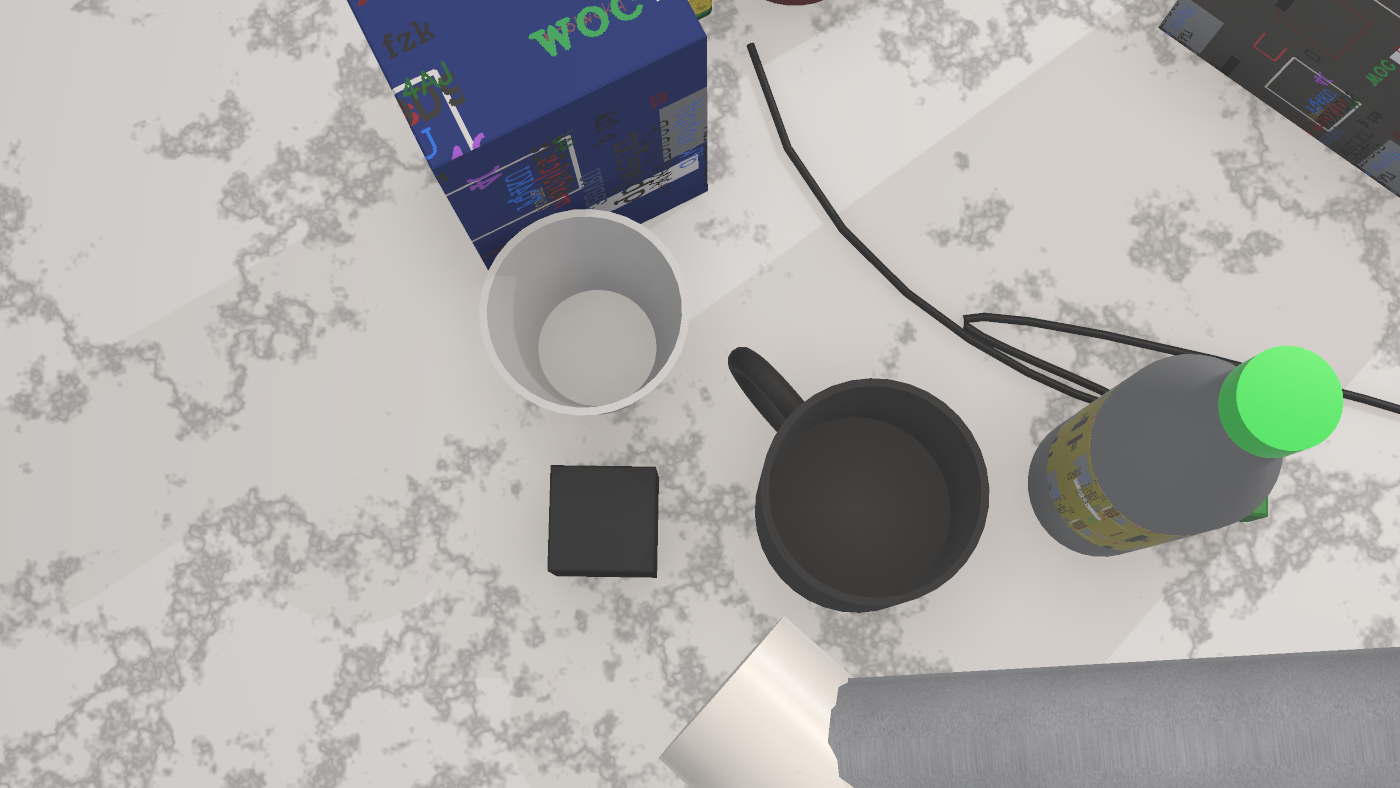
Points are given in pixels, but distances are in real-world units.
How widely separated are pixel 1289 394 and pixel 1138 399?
8.3 cm

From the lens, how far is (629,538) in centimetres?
65.0

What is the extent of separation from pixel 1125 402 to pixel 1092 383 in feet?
0.481

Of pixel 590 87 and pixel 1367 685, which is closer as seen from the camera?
pixel 1367 685

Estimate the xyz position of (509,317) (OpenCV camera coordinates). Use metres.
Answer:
(-0.076, -0.030, 0.658)

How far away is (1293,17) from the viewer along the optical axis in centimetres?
64.9

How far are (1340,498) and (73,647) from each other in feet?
1.739

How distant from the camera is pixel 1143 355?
2.306 ft

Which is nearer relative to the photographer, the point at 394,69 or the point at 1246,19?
the point at 394,69

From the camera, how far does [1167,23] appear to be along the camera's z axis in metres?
0.717

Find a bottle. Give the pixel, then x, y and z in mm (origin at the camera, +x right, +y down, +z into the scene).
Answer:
[1180, 448], at (151, 17, 521)

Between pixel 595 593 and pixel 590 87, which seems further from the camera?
pixel 595 593

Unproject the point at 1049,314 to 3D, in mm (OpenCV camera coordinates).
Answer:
(149, -34, 706)

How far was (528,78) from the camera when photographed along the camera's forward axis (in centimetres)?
53.5

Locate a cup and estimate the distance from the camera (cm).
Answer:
[584,312], 70.3 cm

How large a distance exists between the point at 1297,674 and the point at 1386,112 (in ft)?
1.006

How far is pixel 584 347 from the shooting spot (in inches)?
27.59

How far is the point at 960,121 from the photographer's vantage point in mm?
720

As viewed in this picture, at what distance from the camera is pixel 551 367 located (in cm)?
70.0
